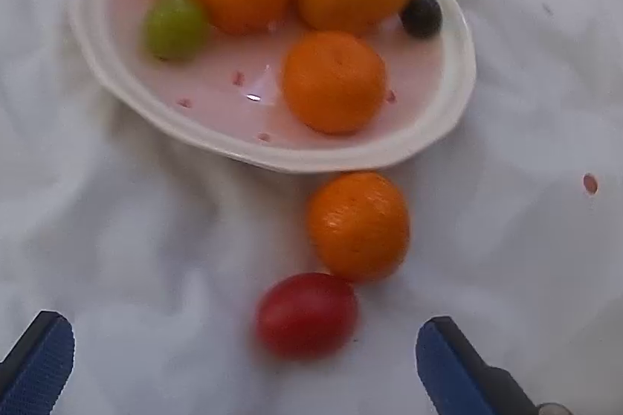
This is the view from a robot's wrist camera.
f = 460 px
[request] Please compute the straight-line distance between the mandarin seen at (x=358, y=224) and the white plate seen at (x=453, y=89).
[reply] 9.4 cm
[request] What's the grasp width for the mandarin?
[reply] 3.8 cm
[request] The green fruit seen at (x=175, y=26) is how far from the red tomato seen at (x=306, y=314)?
[reply] 13.0 cm
